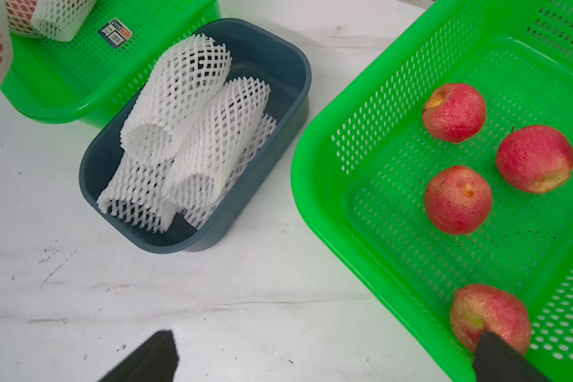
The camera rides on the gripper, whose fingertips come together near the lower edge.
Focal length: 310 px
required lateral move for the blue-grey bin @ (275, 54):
left
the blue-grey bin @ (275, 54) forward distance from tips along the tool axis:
0.325 metres
